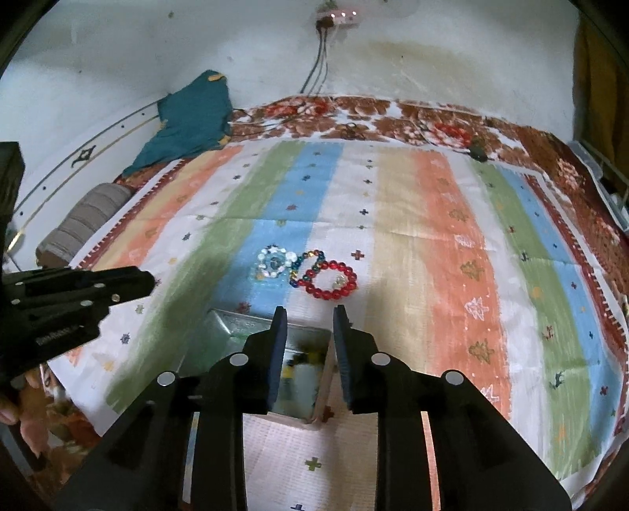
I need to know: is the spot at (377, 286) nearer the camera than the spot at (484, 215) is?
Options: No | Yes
Yes
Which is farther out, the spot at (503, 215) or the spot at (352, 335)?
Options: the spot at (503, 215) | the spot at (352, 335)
the spot at (503, 215)
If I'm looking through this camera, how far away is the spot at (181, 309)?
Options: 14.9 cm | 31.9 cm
31.9 cm
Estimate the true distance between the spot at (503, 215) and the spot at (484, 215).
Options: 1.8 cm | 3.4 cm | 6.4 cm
6.4 cm
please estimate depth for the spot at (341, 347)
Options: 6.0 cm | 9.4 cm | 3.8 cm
9.4 cm
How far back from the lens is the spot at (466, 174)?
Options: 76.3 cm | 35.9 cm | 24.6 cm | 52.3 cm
52.3 cm
